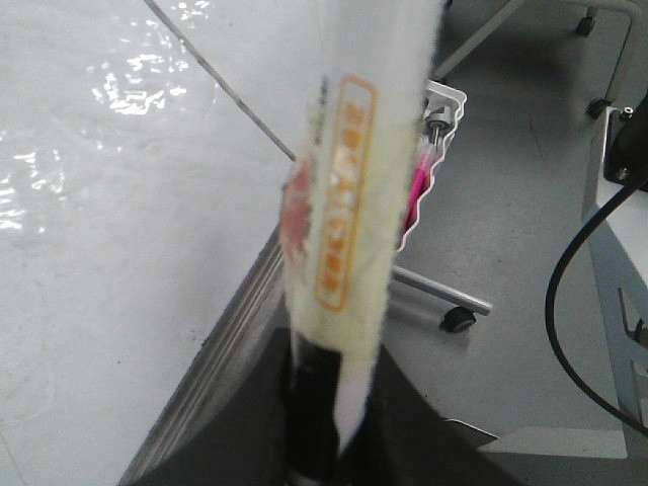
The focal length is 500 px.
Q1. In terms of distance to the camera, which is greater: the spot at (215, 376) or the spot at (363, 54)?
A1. The spot at (215, 376)

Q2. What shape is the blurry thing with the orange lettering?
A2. Long and narrow

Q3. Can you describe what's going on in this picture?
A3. A blurry, pale packet-like object with orange lettering is very close to the camera, in front of a glossy whitish surface with bright reflections. Behind it are a grey floor, metal legs on dark casters, a white-edged container with something bright pink in it, and a black cable on the right.

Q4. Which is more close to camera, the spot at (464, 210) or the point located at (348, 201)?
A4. The point located at (348, 201)

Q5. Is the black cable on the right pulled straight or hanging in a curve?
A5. It hangs in a loose curve.

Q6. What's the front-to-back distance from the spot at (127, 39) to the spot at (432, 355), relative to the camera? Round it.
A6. 99 cm

